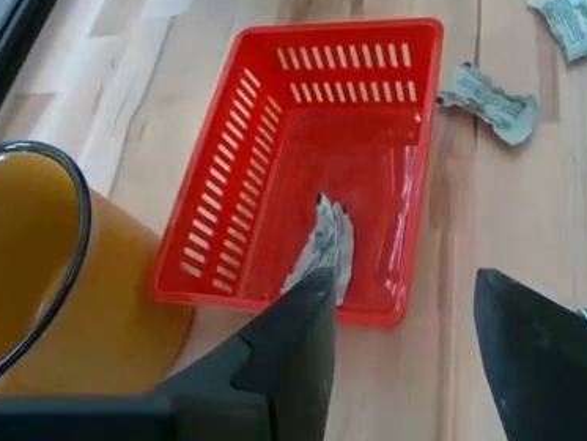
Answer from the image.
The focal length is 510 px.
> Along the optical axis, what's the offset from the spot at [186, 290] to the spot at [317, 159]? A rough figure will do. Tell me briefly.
Around 0.05 m deeper.
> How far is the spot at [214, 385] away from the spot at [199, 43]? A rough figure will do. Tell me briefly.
Approximately 0.35 m.
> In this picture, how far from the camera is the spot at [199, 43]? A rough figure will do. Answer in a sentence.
It's about 0.37 m away.
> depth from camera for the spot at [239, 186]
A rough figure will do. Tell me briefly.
Approximately 0.28 m.
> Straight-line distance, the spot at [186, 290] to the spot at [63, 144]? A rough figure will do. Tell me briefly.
0.19 m or so.
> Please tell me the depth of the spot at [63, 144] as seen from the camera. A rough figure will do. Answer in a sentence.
The spot at [63, 144] sits about 0.37 m away.
